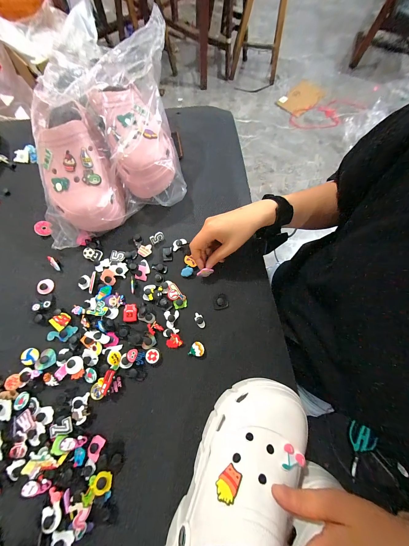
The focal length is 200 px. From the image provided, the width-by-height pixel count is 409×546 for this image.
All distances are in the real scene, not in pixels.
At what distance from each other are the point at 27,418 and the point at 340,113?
251.3cm

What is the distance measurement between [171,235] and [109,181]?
136 millimetres

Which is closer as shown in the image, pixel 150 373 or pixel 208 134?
pixel 150 373

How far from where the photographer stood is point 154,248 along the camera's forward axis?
0.37 m

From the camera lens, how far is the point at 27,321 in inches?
12.76

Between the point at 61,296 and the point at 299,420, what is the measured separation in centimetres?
39.7

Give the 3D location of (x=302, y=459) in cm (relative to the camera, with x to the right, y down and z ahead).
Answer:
(10.8, 20.4, 21.5)

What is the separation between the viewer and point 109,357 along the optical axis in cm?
30.5

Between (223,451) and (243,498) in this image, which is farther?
(223,451)

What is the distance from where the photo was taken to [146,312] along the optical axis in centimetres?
32.5

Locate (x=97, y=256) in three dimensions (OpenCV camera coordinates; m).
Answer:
(-0.195, -0.030, 0.355)

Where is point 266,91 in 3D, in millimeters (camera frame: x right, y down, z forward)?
(537, -1556, 1683)

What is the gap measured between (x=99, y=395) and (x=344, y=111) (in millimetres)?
2478

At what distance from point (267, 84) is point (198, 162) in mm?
1972

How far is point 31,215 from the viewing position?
38.4cm

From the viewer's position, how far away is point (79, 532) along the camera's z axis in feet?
0.80

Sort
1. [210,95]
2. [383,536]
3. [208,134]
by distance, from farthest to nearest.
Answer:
[210,95], [208,134], [383,536]

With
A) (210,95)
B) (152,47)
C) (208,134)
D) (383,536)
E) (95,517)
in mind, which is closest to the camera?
(383,536)

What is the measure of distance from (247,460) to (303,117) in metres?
2.21

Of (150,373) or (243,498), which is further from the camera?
(150,373)

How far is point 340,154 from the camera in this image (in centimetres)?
159.9

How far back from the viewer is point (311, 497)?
0.19m

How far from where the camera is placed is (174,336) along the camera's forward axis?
0.31m
